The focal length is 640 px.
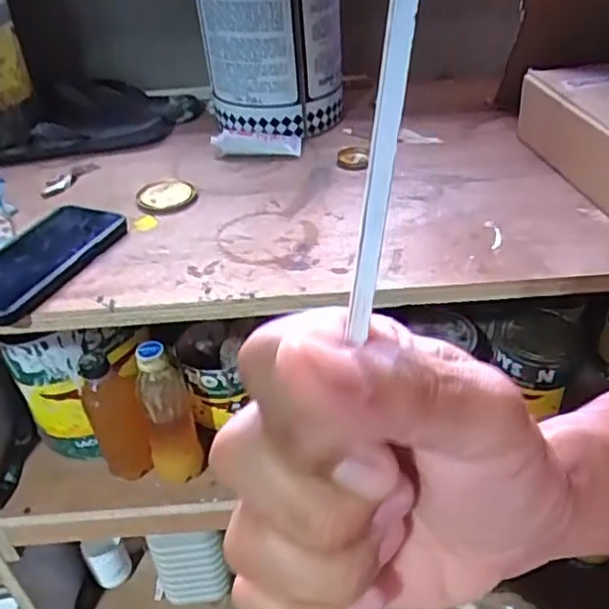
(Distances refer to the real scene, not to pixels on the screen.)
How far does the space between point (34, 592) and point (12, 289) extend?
630mm

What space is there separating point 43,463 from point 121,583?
358mm

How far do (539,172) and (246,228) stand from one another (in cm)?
32.3

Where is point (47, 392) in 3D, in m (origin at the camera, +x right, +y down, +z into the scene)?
(-0.287, 0.099, 0.724)

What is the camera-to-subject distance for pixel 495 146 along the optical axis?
734 mm

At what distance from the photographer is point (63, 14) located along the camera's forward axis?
2.818 feet

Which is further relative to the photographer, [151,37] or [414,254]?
[151,37]

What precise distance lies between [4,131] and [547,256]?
63.1cm

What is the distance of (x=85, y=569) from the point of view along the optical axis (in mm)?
1018

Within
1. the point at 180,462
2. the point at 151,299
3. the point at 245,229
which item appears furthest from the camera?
the point at 180,462

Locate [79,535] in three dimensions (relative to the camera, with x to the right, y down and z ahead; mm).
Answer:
(-273, 281, 774)

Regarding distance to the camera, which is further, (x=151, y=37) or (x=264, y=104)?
(x=151, y=37)

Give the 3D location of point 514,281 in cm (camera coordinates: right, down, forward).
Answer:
(17.7, -1.9, 53.0)

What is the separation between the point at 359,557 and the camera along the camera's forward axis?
0.550ft

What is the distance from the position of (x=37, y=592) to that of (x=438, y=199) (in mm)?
831

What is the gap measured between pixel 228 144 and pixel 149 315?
28.9 centimetres

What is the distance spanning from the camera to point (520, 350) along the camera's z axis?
2.393 ft

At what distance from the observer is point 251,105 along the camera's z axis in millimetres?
760

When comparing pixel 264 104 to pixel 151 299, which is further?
pixel 264 104

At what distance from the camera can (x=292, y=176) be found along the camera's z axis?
2.311ft

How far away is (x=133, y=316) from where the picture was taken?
0.53 metres

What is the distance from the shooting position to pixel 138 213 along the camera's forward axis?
65.1 cm

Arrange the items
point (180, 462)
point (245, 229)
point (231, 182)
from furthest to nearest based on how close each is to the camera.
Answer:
point (180, 462) → point (231, 182) → point (245, 229)
